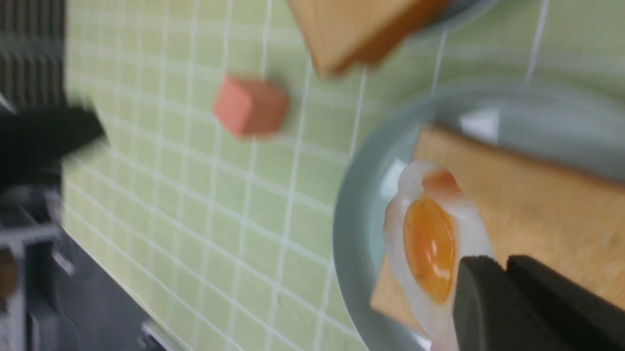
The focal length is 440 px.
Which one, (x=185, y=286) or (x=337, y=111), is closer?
(x=337, y=111)

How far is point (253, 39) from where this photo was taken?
36.1cm

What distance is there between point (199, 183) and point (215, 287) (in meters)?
0.10

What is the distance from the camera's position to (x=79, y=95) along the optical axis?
62.2 cm

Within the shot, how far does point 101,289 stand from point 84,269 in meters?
0.19

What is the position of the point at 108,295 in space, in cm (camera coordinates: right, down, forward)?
(-87.6, 46.1, 182.6)

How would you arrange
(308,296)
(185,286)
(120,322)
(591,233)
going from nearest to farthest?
(591,233) → (308,296) → (185,286) → (120,322)

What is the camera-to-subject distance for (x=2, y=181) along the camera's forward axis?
0.609 ft

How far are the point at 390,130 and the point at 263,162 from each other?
14.1cm

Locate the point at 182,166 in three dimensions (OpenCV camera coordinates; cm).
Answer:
(-14.2, -1.7, 45.0)

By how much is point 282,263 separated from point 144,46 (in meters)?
0.30

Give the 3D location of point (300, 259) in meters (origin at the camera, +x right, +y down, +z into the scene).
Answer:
(-0.017, 0.059, 0.341)

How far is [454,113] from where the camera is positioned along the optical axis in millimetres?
234

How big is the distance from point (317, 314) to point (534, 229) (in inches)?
7.22

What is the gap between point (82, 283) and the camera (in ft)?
6.64

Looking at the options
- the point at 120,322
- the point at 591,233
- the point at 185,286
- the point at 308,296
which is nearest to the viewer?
the point at 591,233

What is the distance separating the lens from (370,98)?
0.936ft

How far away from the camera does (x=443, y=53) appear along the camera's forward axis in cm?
24.9

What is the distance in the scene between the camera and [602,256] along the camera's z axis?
184mm

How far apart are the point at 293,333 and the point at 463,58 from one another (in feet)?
0.79

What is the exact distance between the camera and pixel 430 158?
0.23m

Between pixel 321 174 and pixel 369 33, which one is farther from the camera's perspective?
pixel 321 174

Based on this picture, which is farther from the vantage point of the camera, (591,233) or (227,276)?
(227,276)
